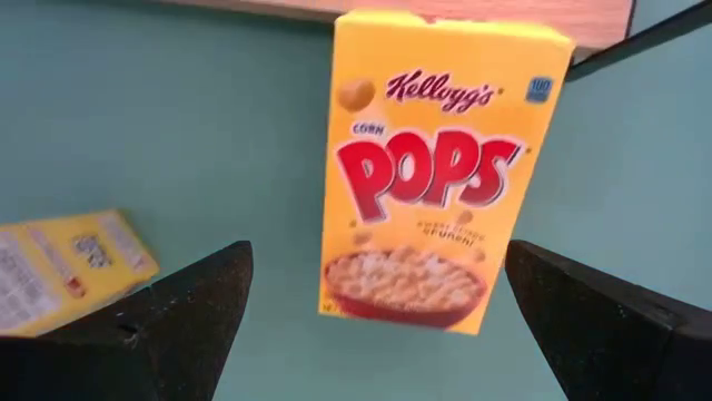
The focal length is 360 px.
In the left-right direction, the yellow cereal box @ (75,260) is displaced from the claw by 0.125 metres to the left.
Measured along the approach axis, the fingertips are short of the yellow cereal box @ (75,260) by 0.032 metres.
